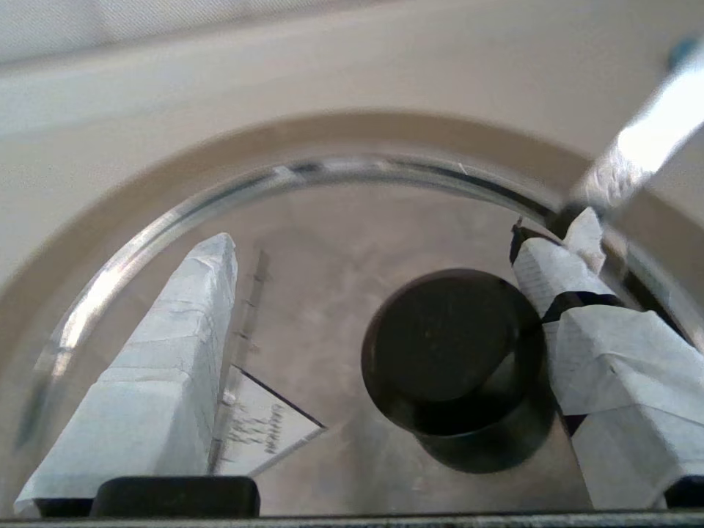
Between point [268, 31] and point [507, 185], the one more in the foreground is point [507, 185].
The range from the camera to point [160, 39] is 24.5 centimetres.
With point [425, 210] set to zero depth, point [626, 75] sits at 5.0 centimetres.
The camera's distance to point [261, 224] comes out to 20.6 centimetres.
In camera coordinates, point [361, 181] has a depth of 21.8 centimetres.
The estimated distance from point [626, 75] to point [361, 181] is 16.5 centimetres.
Point [261, 224] lies at a distance from point [507, 185] of about 11.0 centimetres.
The real-world distance between point [160, 39] and point [425, 210] is approximately 16.7 centimetres.
